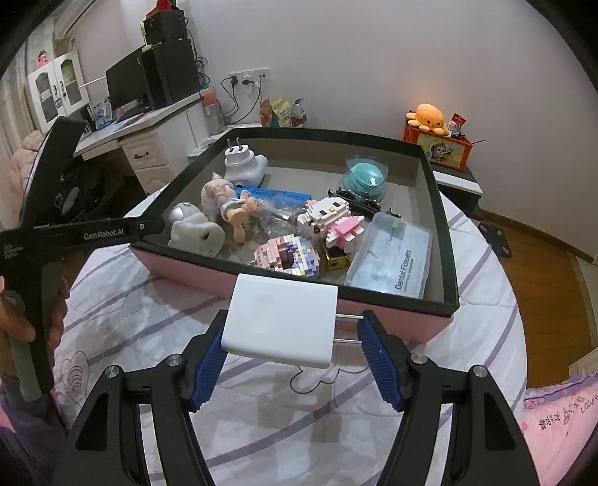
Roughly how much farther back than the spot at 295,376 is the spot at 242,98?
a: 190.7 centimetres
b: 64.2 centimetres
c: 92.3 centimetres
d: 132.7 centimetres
c
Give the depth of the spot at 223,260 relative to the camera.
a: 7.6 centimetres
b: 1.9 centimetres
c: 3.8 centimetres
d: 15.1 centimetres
d
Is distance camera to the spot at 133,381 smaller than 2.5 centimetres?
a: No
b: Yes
a
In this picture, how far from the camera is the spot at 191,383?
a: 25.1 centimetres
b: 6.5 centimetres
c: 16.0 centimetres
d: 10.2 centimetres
b
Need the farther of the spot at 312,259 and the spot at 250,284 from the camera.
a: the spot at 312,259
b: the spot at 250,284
a
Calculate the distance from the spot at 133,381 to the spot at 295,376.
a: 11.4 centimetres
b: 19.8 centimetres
a
